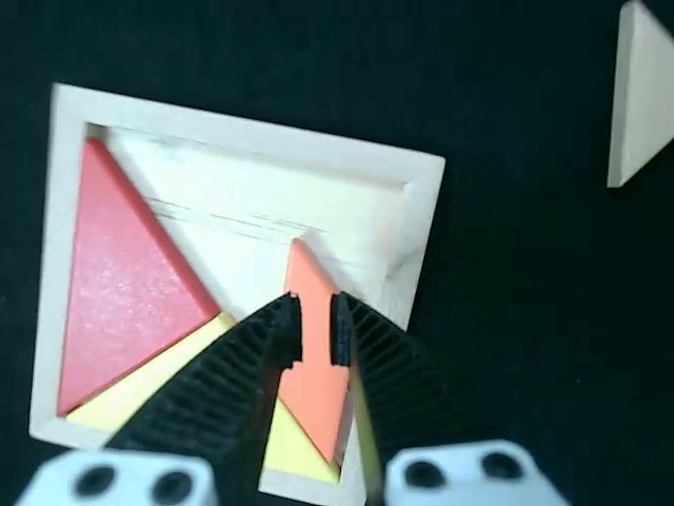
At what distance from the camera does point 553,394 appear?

Depth: 0.159 metres.

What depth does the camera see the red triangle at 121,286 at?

It's about 0.161 metres away.

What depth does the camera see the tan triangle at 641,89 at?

0.133 metres or so.

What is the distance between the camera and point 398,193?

Point 398,193 sits about 0.147 metres away.

